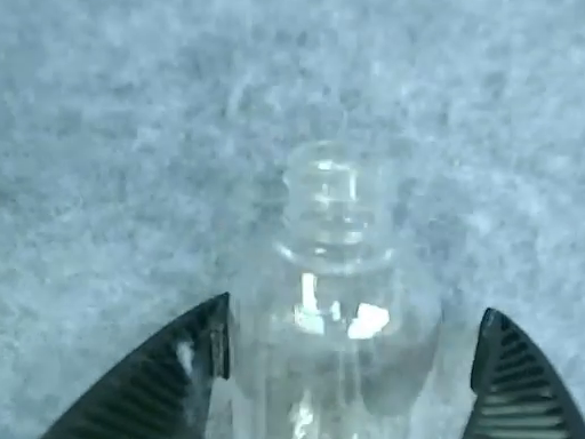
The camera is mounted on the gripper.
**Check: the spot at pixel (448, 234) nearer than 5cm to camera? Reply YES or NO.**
NO

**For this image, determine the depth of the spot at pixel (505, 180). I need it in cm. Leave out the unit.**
11.1

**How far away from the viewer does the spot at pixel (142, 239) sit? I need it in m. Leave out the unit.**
0.119

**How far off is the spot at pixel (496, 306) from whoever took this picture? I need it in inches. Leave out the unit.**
4.9

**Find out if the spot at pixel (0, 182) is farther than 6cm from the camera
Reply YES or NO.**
YES

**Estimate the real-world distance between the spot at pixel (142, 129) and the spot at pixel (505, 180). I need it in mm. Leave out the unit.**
78

